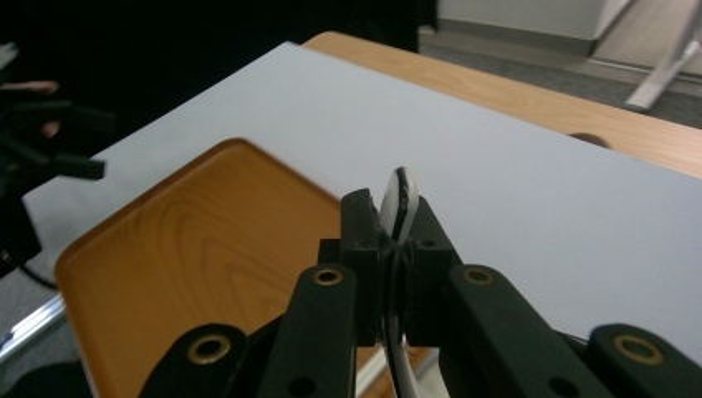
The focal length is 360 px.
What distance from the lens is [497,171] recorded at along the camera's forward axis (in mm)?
379

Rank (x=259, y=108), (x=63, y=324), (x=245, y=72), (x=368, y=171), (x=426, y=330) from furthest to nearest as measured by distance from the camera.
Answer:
1. (x=63, y=324)
2. (x=245, y=72)
3. (x=259, y=108)
4. (x=368, y=171)
5. (x=426, y=330)

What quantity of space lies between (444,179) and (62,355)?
132.9 cm

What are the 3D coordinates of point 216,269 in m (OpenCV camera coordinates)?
(-0.135, 0.071, 0.361)

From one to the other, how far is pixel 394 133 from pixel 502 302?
40.3 centimetres

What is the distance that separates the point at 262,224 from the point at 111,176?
11.04 inches

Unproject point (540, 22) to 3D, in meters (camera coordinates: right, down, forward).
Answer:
(0.847, -0.783, 1.590)

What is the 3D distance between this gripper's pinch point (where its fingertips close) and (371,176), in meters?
0.300

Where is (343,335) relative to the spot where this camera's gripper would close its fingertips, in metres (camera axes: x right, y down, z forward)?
(-0.010, 0.014, -0.057)

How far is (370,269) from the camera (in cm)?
7.7

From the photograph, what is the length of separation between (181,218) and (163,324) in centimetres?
13.1

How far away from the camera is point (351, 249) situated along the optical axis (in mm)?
77

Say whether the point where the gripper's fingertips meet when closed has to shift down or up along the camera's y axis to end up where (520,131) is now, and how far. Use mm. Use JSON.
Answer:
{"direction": "up", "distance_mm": 83}

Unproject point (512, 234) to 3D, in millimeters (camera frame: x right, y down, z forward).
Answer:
(148, 33, 327)

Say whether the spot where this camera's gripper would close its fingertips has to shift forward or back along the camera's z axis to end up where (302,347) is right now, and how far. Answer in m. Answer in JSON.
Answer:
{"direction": "back", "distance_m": 0.060}

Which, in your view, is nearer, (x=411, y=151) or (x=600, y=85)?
(x=411, y=151)

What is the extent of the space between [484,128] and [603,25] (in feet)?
5.135

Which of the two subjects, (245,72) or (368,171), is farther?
(245,72)

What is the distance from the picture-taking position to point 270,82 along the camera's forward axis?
23.53 inches

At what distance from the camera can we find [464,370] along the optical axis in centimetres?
6.6

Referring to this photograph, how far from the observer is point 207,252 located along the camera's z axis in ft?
1.237

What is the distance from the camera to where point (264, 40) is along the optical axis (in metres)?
1.095

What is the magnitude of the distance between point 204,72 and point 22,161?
80.0 cm

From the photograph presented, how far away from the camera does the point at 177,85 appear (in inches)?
39.51

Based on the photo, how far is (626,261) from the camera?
0.290 m

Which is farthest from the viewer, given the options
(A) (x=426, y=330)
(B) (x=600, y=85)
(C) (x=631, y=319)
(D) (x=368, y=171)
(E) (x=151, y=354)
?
(B) (x=600, y=85)

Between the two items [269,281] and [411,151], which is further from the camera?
[411,151]
